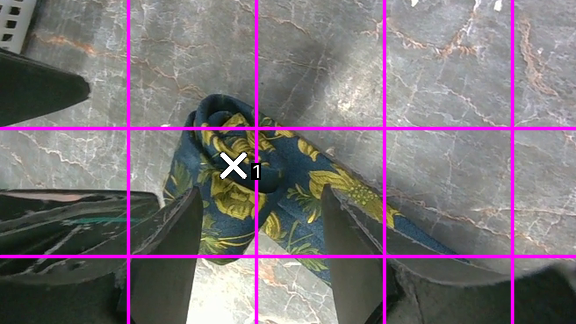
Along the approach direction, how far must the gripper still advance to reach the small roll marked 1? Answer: 1.1 cm.
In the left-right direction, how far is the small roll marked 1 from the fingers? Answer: 1.1 cm left.
